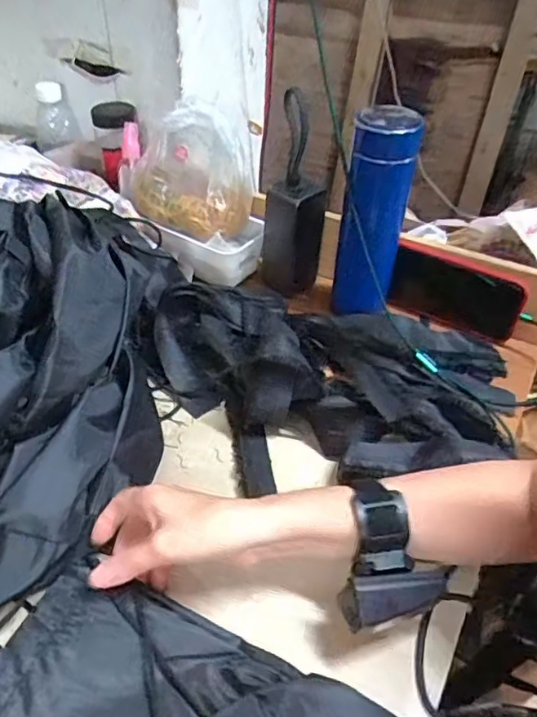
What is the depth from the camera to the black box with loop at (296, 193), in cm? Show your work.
Edge pixels: (300, 91), (278, 293)
Real size parallel to the image plane ≈ 23.0 cm
Apparent size = √((300 − 278)² + (293 − 91)²) = 203 px
Focal length ≈ 580 px
Depth = focal length × real size / apparent size = 580 × 23.0 / 203 = 65.7 cm
